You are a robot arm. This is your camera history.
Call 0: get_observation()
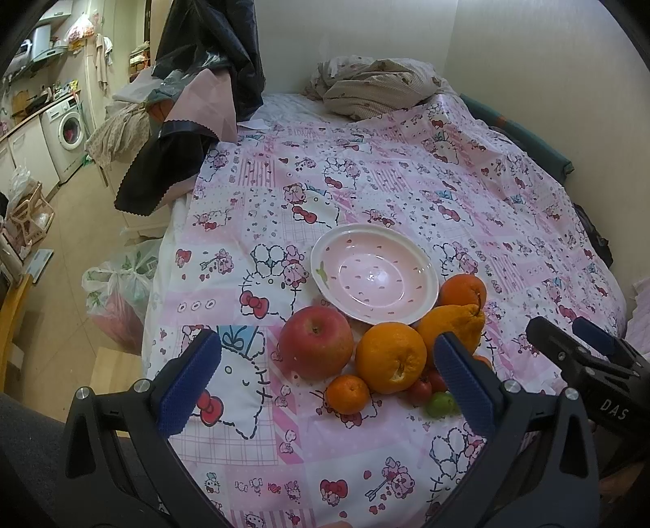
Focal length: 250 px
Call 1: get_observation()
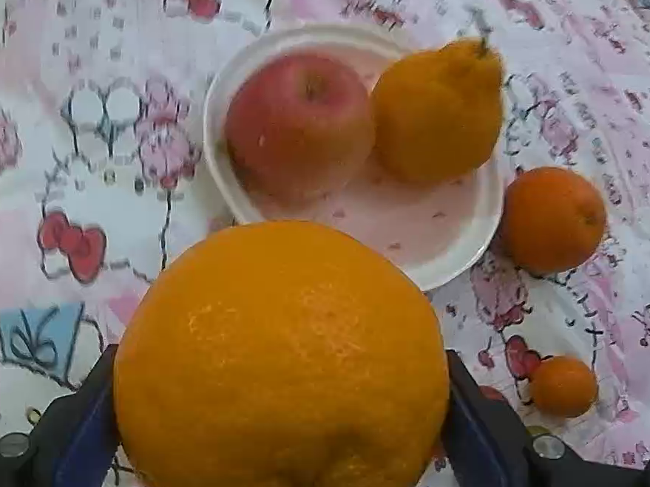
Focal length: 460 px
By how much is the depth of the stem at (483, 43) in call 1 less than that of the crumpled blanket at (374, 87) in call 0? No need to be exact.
0.58 metres
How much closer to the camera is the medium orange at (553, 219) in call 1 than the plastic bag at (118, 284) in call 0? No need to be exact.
0.31 metres
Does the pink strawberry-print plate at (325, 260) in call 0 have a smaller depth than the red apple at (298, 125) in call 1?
No
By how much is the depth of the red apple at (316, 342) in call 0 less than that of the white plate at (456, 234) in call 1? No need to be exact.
0.04 metres
